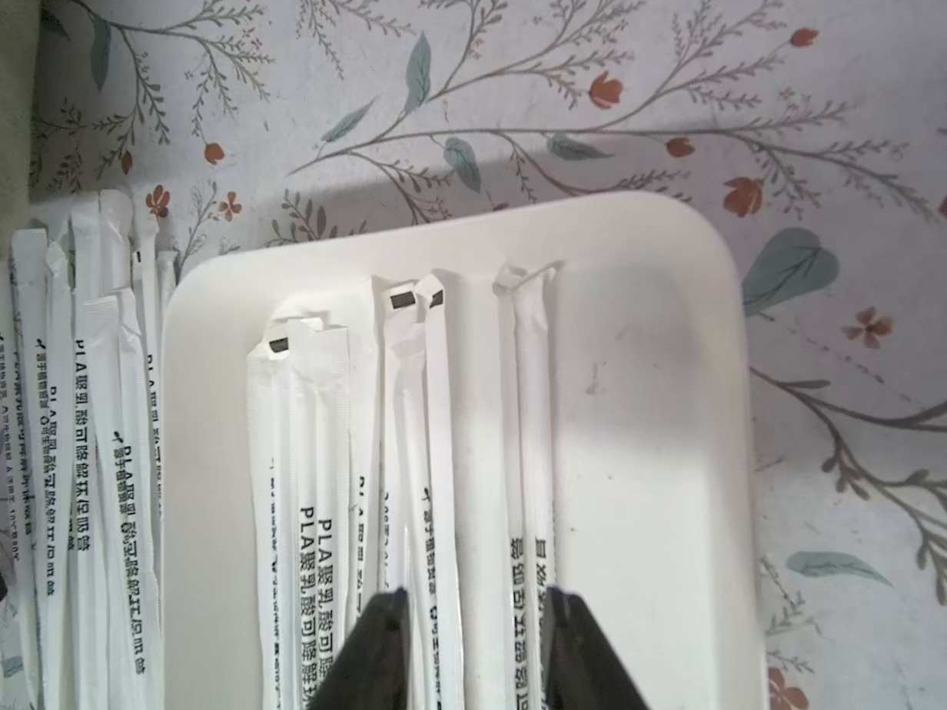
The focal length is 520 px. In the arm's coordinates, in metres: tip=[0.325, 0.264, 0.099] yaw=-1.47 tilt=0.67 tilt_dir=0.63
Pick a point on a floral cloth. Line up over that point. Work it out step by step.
Floral cloth: pixel (902, 71)
Going straight down, the gripper lands at: (567, 521)
Gap right in the image ≈ 0.098 m
Gap up in the image ≈ 0.127 m
Image right, in the arm's axes = (cos(yaw), sin(yaw)) = (cos(-1.47), sin(-1.47)) = (0.101, -0.995)
Image up, in the arm's axes = (-sin(yaw), cos(yaw)) = (0.995, 0.101)
Move = gap right × image right + gap up × image up = 0.098 × (0.101, -0.995) + 0.127 × (0.995, 0.101) = (0.136, -0.085) m
Goal = tip + move = (0.325, 0.264) + (0.136, -0.085) = (0.461, 0.179) m
Distance to move = √(0.136² + (-0.085)²) = 0.160 m
Lined up to begin with (within 0.02 m)? 0.160 ≥ 0.02, so no
